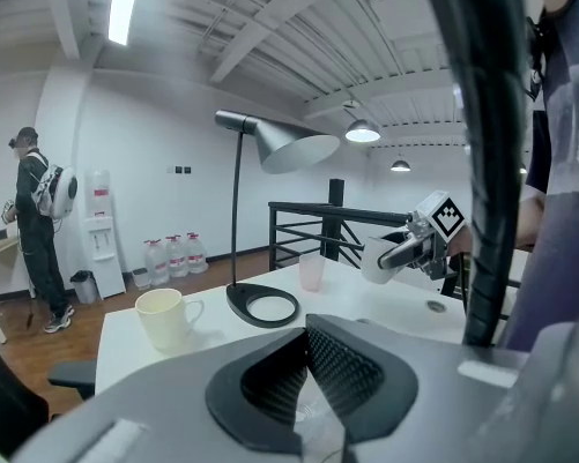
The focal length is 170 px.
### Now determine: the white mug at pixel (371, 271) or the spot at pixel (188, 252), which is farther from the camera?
The spot at pixel (188, 252)

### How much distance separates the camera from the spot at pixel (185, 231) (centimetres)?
Approx. 217.5 cm

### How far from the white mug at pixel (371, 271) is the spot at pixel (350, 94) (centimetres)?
Approx. 288.1 cm

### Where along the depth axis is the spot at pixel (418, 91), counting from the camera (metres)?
Approx. 1.548 m

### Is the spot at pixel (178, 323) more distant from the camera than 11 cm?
Yes

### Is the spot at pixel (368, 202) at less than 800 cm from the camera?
Yes

